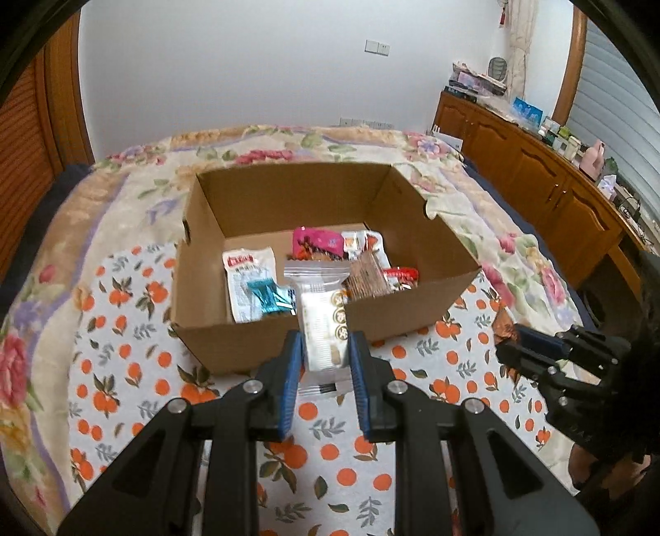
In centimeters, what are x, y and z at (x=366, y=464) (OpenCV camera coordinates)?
(4.1, 20.3, 21.1)

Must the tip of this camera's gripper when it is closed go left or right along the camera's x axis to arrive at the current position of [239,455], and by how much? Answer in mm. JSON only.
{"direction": "left", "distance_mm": 23}

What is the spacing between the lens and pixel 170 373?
0.243 m

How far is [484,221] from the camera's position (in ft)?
2.010

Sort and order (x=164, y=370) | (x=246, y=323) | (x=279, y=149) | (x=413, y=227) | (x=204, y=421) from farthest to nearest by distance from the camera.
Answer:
1. (x=279, y=149)
2. (x=413, y=227)
3. (x=164, y=370)
4. (x=246, y=323)
5. (x=204, y=421)

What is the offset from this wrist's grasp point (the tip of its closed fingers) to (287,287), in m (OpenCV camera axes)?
(-0.052, -0.017, 0.197)

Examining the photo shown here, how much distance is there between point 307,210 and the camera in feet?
1.337

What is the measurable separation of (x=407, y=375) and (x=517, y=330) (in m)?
0.163

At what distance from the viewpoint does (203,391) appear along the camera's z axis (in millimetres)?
240

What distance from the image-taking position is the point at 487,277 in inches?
17.79

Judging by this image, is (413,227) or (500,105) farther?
(500,105)

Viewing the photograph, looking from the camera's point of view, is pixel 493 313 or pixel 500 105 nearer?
pixel 493 313

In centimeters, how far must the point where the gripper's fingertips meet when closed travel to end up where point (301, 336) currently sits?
1.6

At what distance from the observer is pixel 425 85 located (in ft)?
4.569

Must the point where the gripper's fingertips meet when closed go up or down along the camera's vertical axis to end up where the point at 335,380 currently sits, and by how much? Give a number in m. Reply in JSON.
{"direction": "down", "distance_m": 0.023}

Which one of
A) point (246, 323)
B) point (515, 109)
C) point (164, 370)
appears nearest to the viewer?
point (246, 323)

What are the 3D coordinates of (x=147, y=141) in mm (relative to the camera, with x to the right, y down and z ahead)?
(-1204, -889, 1203)

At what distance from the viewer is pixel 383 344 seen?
31.4 cm

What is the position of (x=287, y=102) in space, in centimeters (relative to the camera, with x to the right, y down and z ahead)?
(-25.9, -110.5, 135.5)

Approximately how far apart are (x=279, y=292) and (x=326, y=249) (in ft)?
0.322

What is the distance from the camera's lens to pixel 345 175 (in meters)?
0.378

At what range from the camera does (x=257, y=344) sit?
0.211 m

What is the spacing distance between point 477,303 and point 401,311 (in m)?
0.222

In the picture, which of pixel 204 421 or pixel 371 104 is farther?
pixel 371 104

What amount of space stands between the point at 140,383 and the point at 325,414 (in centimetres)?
22.8

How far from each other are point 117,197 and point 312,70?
139.5 cm
